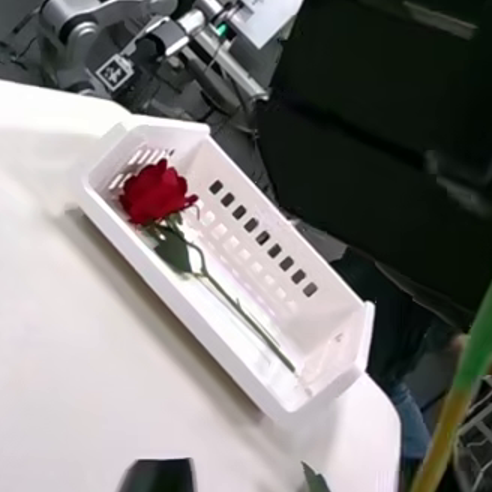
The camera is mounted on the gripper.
Q1. Estimate the red flower's real width, not how big it looks in the image.
A1. 7.9 centimetres.

